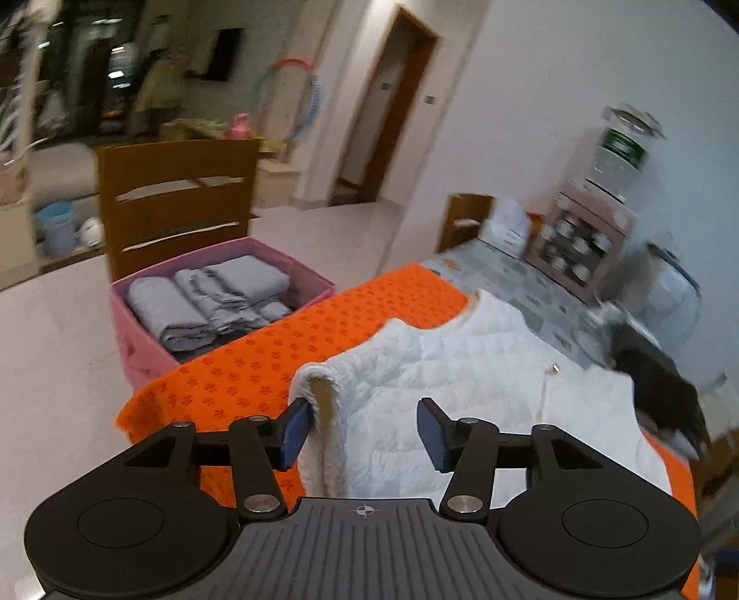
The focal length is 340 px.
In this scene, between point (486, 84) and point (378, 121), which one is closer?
point (486, 84)

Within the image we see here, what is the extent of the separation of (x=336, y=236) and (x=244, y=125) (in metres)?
1.46

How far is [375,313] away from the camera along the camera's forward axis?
0.51 m

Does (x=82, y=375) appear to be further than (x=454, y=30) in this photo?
No

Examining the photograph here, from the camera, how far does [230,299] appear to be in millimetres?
625

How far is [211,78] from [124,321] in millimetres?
3888

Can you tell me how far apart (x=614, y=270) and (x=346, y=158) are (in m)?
3.11

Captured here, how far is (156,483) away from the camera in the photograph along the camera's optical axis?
2.39 inches

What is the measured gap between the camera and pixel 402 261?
1591 mm

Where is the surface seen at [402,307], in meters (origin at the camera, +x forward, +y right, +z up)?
(0.552, 0.058, 0.019)

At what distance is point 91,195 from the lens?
4.933 ft

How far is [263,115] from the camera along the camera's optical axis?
278.5 centimetres

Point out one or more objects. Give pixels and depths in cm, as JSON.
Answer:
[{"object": "pink bin", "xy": [139, 342], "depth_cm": 47.2}, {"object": "wooden chair", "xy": [176, 194], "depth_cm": 63.8}, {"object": "orange flower-patterned cloth", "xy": [296, 351], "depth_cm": 39.3}, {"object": "white quilted buttoned vest", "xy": [467, 383], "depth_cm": 41.2}]

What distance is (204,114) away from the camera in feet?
10.46

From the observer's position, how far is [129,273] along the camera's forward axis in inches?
23.17

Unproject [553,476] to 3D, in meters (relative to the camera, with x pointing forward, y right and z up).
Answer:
(0.065, 0.043, -0.036)

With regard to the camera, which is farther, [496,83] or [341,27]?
[341,27]

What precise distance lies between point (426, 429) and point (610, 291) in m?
1.24
